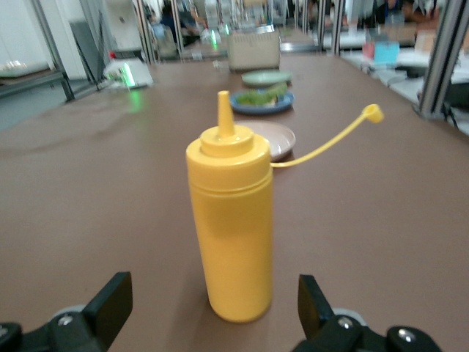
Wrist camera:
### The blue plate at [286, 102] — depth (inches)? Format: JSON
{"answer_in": 32.3}

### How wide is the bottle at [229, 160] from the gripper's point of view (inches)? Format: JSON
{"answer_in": 2.3}

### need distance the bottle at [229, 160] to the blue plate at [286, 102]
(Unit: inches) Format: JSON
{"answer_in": 27.3}

